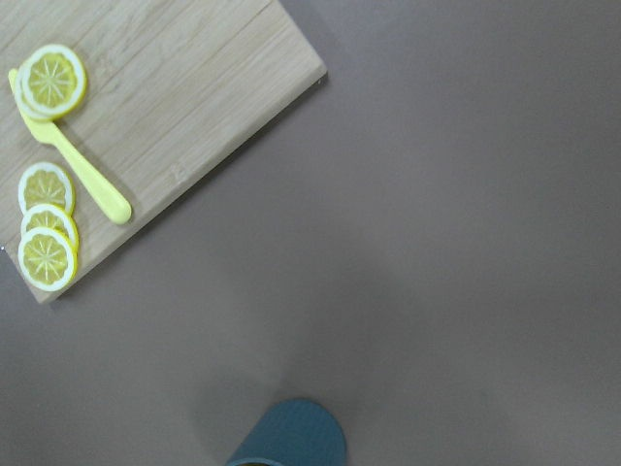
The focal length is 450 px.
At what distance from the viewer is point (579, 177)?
0.314 m

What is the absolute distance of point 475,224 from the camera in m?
0.333

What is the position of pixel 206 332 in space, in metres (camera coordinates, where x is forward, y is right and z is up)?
(0.391, -0.091, -0.088)

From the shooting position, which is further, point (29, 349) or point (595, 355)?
point (29, 349)

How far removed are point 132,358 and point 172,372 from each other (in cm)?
4.1

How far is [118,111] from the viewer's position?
0.376 meters

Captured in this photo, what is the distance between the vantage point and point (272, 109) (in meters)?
0.348

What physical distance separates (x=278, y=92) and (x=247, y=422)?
278 millimetres

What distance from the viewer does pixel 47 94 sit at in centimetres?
37.9

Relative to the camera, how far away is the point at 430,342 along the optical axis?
13.66 inches

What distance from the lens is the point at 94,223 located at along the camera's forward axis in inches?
15.23

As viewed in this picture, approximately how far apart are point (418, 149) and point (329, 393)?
0.687 ft

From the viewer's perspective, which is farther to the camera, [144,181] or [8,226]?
[8,226]

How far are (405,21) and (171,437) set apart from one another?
1.323 ft

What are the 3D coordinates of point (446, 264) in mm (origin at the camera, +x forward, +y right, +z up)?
(340, 103, -25)

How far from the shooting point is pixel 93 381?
0.422 metres

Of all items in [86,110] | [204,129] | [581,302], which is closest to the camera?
[581,302]

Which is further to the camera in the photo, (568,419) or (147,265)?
(147,265)

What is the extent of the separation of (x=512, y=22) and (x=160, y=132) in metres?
0.280

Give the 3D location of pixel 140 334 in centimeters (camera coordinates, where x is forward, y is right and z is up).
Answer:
(40.6, -15.5, -9.4)

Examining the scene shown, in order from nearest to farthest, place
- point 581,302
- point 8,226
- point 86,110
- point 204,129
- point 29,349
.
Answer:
point 581,302 → point 204,129 → point 86,110 → point 8,226 → point 29,349

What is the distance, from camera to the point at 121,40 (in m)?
0.370

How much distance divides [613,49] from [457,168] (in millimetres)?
127
